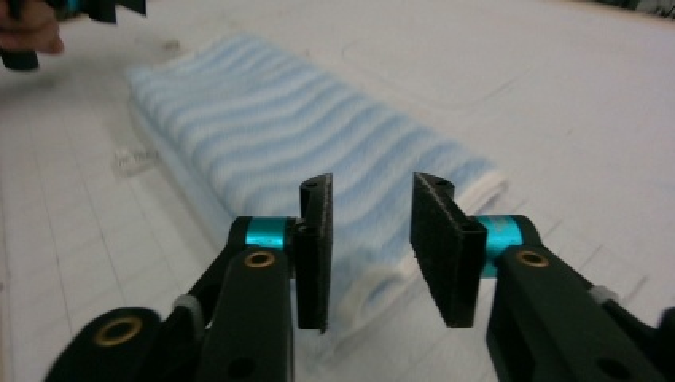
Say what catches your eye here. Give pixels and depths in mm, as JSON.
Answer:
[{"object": "small tag", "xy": [136, 159], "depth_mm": 238}]

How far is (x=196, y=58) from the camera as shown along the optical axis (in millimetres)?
309

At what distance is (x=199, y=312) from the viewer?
0.215 ft

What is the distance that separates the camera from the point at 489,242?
7.4 centimetres

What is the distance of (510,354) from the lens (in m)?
0.063

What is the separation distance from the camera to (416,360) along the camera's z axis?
0.446ft

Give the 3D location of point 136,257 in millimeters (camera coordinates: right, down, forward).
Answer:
(-106, 35, 182)

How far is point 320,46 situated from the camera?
0.333 meters

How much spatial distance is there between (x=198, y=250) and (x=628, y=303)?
0.651ft

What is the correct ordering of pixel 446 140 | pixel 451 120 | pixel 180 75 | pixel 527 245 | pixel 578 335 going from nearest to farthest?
pixel 578 335, pixel 527 245, pixel 446 140, pixel 451 120, pixel 180 75

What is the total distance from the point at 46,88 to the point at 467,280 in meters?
0.415

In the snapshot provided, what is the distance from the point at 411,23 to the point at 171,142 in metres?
0.263

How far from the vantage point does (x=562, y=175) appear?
19.4 centimetres

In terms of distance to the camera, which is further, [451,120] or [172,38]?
[172,38]

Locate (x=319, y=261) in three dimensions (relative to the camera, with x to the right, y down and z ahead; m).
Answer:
(-0.004, 0.015, 0.074)

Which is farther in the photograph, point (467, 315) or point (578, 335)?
point (467, 315)

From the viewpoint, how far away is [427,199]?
8.8 cm

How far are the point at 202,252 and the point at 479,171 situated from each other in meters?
0.155
